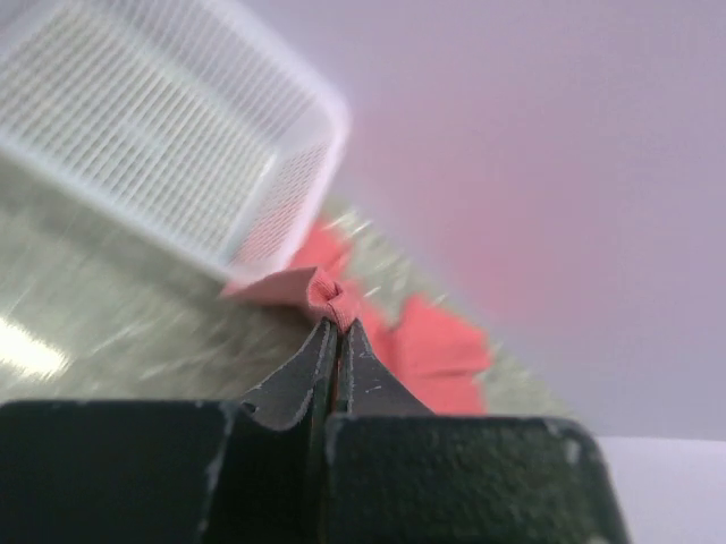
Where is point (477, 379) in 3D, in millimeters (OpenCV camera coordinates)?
(188, 169, 719)

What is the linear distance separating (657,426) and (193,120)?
0.92m

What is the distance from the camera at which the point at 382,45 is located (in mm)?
447

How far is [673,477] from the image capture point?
0.78 metres

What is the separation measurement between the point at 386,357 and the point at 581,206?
30.8 cm

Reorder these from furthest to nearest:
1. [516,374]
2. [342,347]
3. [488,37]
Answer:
[516,374] > [488,37] > [342,347]

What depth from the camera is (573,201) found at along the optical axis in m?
0.50

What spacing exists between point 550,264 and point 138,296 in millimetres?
501

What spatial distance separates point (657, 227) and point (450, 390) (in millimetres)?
352

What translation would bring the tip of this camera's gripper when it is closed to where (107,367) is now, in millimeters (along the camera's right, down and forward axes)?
(-228, 68, 256)

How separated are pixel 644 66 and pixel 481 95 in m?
0.14

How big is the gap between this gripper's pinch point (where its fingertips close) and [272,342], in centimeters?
38.0

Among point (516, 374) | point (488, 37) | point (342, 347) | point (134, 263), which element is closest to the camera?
point (342, 347)

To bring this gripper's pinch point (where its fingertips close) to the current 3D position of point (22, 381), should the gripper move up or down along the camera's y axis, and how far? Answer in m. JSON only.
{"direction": "down", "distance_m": 0.071}

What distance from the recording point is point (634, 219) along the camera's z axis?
49.1 centimetres

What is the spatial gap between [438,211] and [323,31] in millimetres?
260

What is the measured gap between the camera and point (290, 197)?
0.49m

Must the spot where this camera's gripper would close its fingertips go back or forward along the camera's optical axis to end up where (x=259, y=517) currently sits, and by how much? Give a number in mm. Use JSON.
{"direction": "back", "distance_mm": 103}

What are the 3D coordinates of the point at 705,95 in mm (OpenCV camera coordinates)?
(291, -152, 372)

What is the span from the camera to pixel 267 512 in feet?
0.16

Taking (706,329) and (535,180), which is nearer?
(535,180)

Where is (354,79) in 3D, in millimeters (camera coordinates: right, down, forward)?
(-8, -217, 492)

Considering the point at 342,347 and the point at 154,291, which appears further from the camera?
the point at 154,291

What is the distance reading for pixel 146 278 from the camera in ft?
1.45

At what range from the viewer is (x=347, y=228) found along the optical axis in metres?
0.62

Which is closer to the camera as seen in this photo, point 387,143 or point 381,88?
point 381,88

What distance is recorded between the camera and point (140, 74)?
478mm
